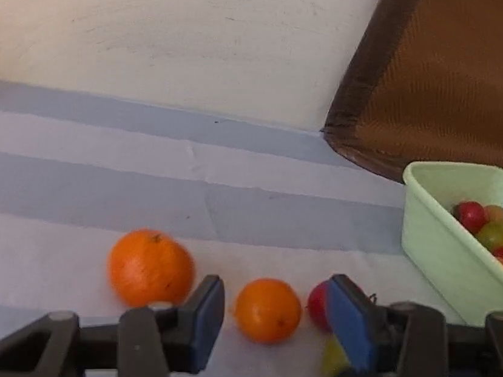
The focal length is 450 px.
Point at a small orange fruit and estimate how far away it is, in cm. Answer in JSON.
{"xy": [266, 313], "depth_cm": 19.4}
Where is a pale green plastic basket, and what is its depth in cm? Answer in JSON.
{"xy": [454, 263], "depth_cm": 26.3}
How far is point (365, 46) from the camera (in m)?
0.413
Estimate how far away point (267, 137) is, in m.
0.411
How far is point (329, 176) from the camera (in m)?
0.382
